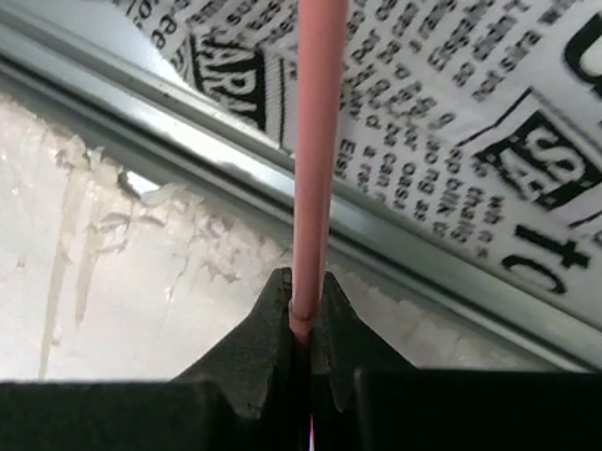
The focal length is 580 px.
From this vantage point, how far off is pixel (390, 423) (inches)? Roughly 1.4 inches from the viewpoint.
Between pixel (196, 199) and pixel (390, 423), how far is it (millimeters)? It comes to 142 millimeters.
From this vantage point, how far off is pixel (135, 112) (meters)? Roughly 0.170 meters.
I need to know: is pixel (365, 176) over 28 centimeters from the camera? Nope
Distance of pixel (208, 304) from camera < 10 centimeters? Nope
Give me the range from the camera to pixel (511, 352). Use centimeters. That's 15.6 centimeters.
